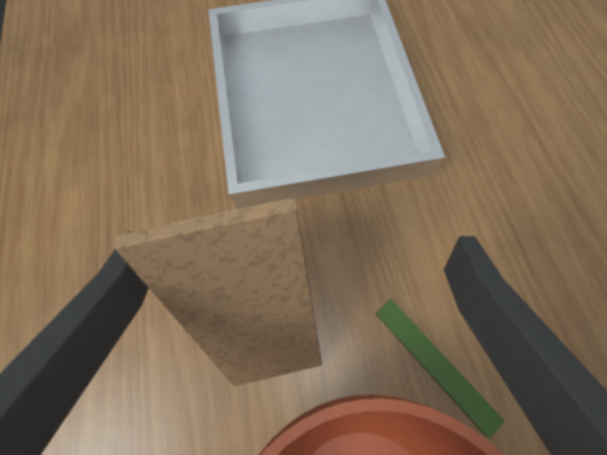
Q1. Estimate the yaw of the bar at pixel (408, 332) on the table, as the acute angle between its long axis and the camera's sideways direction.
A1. 49 deg

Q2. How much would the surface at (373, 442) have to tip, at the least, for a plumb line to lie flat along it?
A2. 89 deg

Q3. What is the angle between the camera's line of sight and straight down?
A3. 18 deg

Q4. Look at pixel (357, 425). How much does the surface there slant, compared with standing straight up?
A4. 37 deg

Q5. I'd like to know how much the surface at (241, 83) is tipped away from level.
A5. 0 deg

